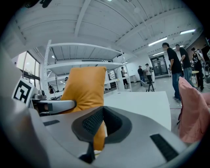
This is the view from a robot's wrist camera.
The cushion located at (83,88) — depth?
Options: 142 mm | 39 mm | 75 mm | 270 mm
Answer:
142 mm
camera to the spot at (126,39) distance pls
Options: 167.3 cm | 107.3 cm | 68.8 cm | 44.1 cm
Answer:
167.3 cm
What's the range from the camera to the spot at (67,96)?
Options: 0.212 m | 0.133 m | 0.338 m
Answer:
0.133 m
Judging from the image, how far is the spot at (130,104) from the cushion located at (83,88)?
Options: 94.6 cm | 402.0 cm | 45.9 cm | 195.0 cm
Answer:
45.9 cm
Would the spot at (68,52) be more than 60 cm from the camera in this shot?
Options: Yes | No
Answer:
Yes
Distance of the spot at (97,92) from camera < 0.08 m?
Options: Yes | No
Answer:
No
